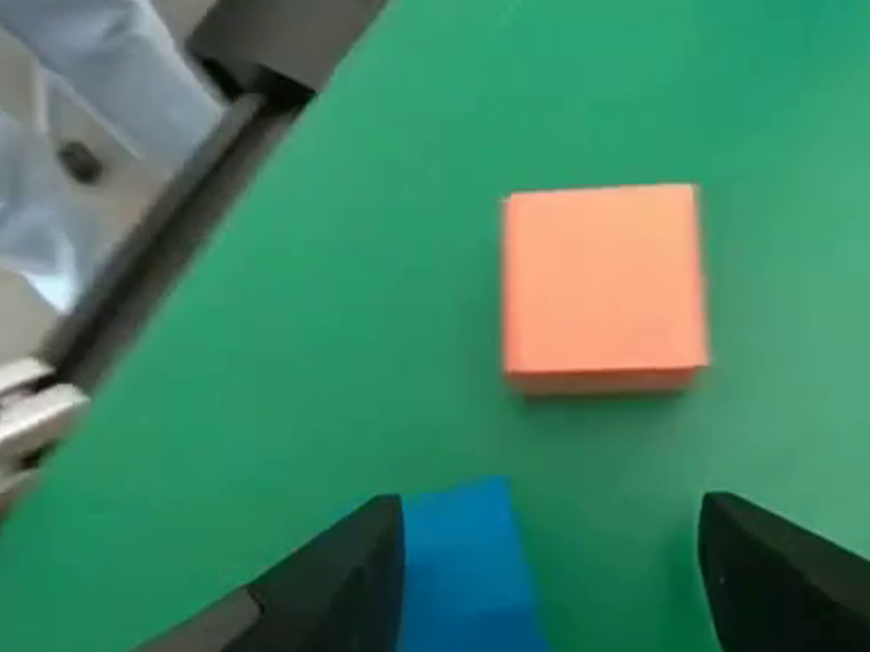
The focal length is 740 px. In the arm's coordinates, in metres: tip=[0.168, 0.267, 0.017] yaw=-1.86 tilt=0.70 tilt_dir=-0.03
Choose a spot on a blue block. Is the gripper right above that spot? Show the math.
Blue block: pixel (473, 625)
Where the gripper would land: (559, 537)
Offset right in the image ≈ -0.013 m
Offset up in the image ≈ -0.015 m
Image right, in the arm's axes = (cos(yaw), sin(yaw)) = (cos(-1.86), sin(-1.86)) = (-0.285, -0.958)
Image up, in the arm's axes = (-sin(yaw), cos(yaw)) = (0.958, -0.285)
Move = offset right × image right + offset up × image up = -0.013 × (-0.285, -0.958) + (-0.015) × (0.958, -0.285) = (-0.011, 0.017) m
New position = tip + move = (0.168, 0.267) + (-0.011, 0.017) = (0.157, 0.284) m
Length of the move = √((-0.011)² + 0.017²) = 0.02025 m
Lined up (within 0.02 m)? 0.02025 ≥ 0.02, so no
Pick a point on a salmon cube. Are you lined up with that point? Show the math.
Salmon cube: pixel (605, 285)
Where the gripper would land: (559, 537)
Offset right in the image ≈ 0.010 m
Offset up in the image ≈ 0.037 m
Image right, in the arm's axes = (cos(yaw), sin(yaw)) = (cos(-1.86), sin(-1.86)) = (-0.285, -0.958)
Image up, in the arm's axes = (-sin(yaw), cos(yaw)) = (0.958, -0.285)
Move = offset right × image right + offset up × image up = 0.010 × (-0.285, -0.958) + 0.037 × (0.958, -0.285) = (0.033, -0.020) m
New position = tip + move = (0.168, 0.267) + (0.033, -0.020) = (0.201, 0.247) m
Length of the move = √(0.033² + (-0.020)²) = 0.039 m
Lined up (within 0.02 m)? 0.039 ≥ 0.02, so no
